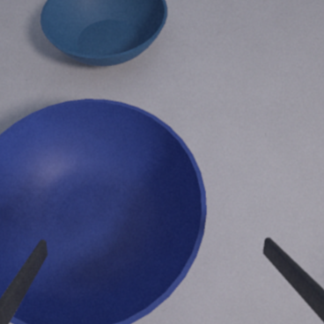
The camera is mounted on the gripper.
L/R of the bowl near (88, 213) w.r.t. gripper: Left
the bowl near (88, 213) ahead of fingertips along the gripper's axis: 8 centimetres
